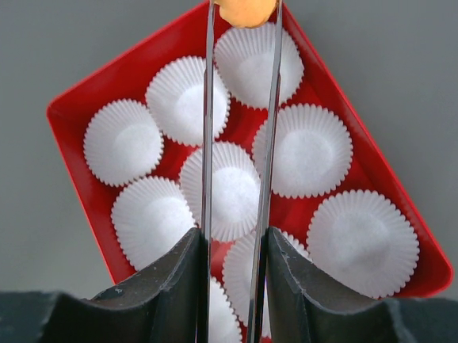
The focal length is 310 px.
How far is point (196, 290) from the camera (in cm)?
10.6
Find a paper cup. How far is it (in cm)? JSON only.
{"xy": [363, 242], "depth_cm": 23.1}
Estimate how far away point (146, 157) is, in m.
0.26
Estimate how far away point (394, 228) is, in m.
0.22
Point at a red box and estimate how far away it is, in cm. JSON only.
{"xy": [125, 78], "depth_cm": 25.7}
